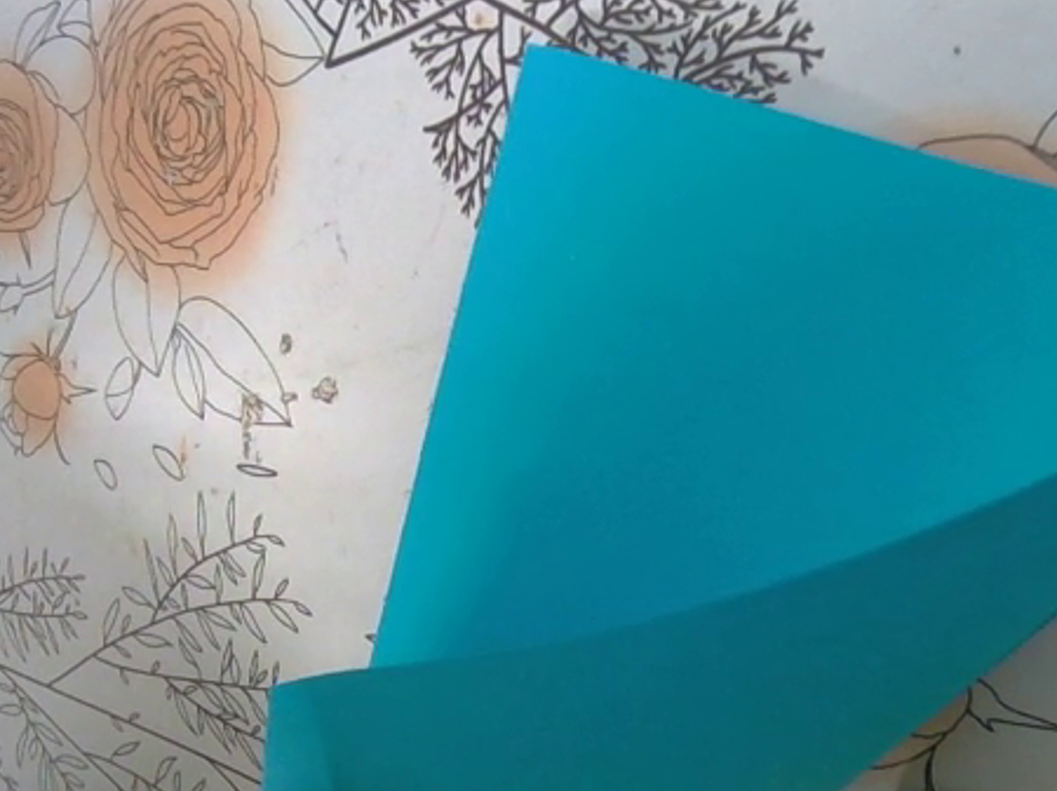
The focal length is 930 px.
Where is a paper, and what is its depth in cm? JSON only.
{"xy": [806, 531], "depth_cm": 8.9}
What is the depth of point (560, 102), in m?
0.096
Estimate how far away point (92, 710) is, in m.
0.156
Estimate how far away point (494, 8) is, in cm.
10.1
